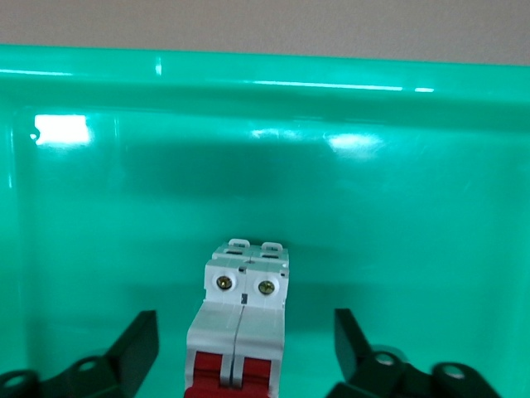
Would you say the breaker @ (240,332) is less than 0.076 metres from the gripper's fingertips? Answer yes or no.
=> Yes.
